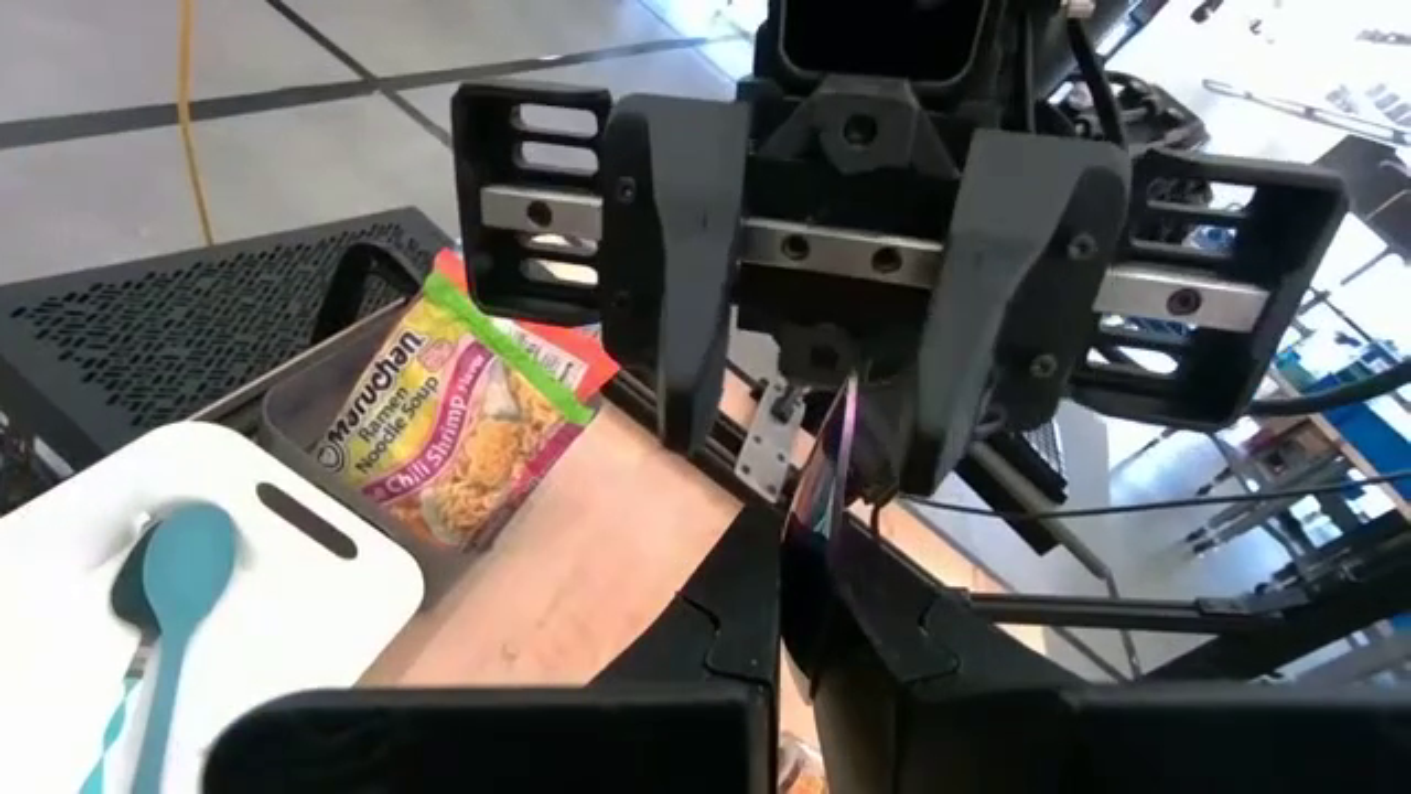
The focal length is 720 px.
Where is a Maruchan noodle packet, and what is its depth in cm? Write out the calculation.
Pixel: (464, 415)
Edge pixels: (379, 349), (548, 466)
Apparent size = sqrt((548 - 379)^2 + (466 - 349)^2) = 206 px
Physical size ≈ 11.3 cm
Distance = focal length * physical size / apparent size = 720 * 11.3 / 206 = 39.5 cm
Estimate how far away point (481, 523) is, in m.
0.411
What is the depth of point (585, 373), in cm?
43.8
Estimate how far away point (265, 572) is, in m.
0.360
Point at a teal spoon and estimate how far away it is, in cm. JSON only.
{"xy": [188, 565], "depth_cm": 33.6}
